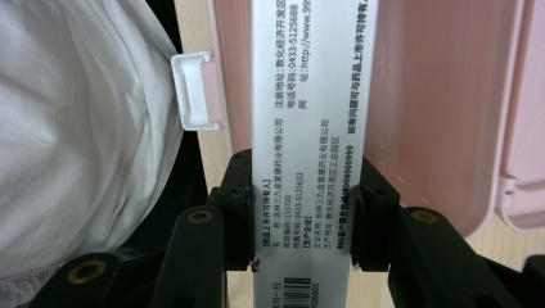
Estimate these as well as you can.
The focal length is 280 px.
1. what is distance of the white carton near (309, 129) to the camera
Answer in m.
0.076
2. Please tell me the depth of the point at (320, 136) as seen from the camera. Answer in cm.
7.7
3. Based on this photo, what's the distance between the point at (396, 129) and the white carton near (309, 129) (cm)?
23.9
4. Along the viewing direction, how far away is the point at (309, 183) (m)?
0.080
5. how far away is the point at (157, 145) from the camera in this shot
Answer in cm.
31.4
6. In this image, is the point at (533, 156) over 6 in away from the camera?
Yep
